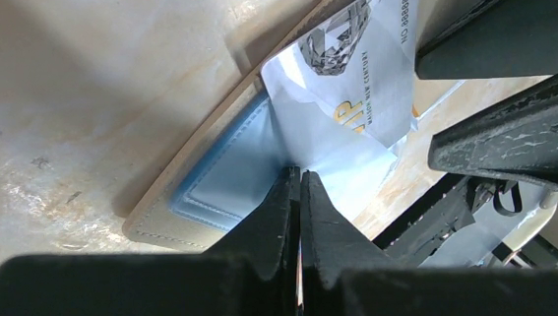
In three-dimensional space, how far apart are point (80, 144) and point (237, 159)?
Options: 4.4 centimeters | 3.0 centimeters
4.4 centimeters
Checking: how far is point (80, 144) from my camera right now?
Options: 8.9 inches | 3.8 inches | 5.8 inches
3.8 inches
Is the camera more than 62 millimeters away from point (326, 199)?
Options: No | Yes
Yes
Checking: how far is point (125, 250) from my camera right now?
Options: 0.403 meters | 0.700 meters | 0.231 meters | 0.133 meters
0.133 meters
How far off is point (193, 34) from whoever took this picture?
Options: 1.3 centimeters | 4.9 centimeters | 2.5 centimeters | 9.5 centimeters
9.5 centimeters
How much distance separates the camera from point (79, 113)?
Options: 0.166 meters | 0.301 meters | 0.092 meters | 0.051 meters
0.092 meters
